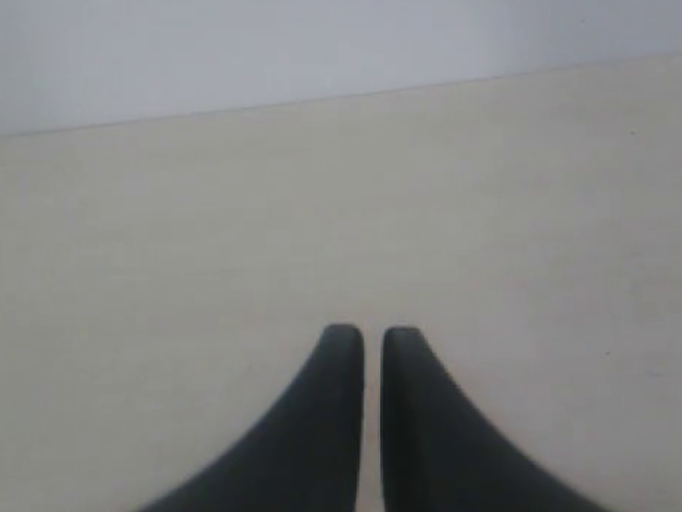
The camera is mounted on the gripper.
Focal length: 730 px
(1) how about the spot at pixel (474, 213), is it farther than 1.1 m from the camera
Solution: no
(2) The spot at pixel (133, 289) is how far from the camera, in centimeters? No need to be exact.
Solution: approx. 47 cm
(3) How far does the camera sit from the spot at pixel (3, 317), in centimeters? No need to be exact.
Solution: approx. 46 cm
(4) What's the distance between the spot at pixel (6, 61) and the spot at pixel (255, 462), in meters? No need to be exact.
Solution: approx. 0.65 m
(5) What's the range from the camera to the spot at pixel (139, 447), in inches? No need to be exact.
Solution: approx. 14 in
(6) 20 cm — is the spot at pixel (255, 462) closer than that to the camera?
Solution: yes
